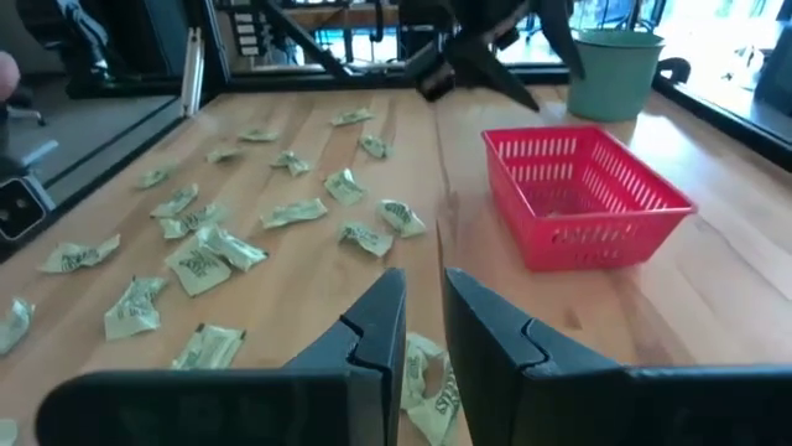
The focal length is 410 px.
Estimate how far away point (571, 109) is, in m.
0.566
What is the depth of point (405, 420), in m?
0.210
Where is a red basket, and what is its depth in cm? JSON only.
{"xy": [571, 177], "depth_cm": 39.7}
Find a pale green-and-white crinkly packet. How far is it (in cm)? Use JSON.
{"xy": [303, 211], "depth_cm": 37.2}
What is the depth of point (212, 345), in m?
0.253
